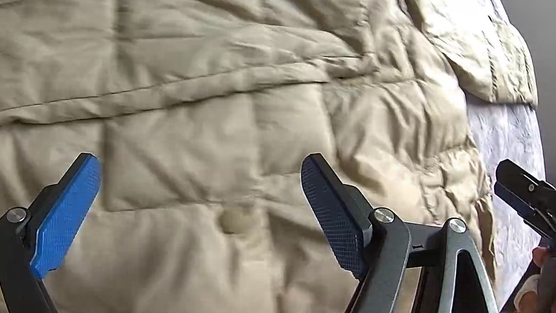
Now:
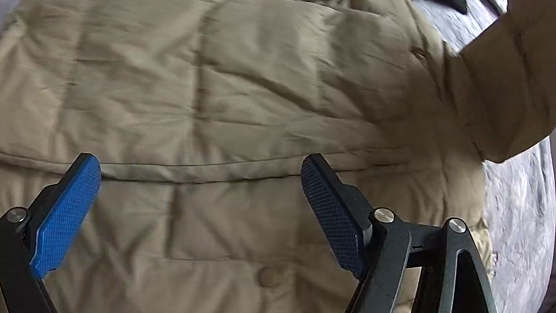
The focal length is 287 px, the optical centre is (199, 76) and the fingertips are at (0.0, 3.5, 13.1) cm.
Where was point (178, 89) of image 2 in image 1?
[96, 11]
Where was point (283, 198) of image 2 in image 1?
[233, 119]
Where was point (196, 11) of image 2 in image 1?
out of view
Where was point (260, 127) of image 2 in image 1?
[192, 39]
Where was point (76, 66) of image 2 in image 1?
out of view
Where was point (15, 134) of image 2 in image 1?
out of view
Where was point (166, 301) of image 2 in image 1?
[114, 265]
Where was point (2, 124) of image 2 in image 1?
out of view
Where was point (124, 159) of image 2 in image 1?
[43, 97]
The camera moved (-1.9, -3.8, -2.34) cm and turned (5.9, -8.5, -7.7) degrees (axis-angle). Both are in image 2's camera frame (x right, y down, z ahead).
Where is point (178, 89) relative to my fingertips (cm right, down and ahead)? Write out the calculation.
Same point in image 1: (96, 11)
Lens distortion: too large to triangulate
Estimated depth ≈ 20.0 cm
Right of the camera = (x - centre x) * depth / focal length = (178 - 199) * 20.0 / 287 = -1.5 cm
Down from the camera = (y - centre y) * depth / focal length = (89 - 76) * 20.0 / 287 = 0.9 cm
Offset = (right, down, depth) - fingertips = (-1.5, 0.9, 20.0) - (0.0, 3.5, 13.1) = (-1.5, -2.6, 6.9) cm
Between the fingers? no
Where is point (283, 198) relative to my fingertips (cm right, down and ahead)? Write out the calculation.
Same point in image 1: (233, 119)
Lens distortion: too large to triangulate
Estimated depth ≈ 17.7 cm
Right of the camera ≈ 5.7 cm
Down from the camera ≈ 8.3 cm
Offset = (right, down, depth) - fingertips = (5.7, 8.3, 17.7) - (0.0, 3.5, 13.1) = (5.7, 4.8, 4.6) cm
Between the fingers? no
